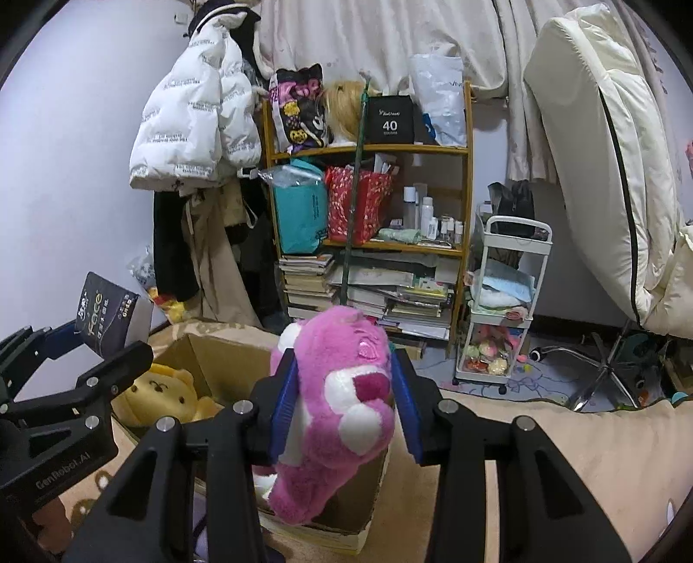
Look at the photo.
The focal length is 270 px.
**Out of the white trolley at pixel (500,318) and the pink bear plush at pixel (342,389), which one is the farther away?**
the white trolley

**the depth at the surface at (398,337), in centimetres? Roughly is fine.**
about 104 cm

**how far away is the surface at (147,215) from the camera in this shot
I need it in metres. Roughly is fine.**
about 0.94 m

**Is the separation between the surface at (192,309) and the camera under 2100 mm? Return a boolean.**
true

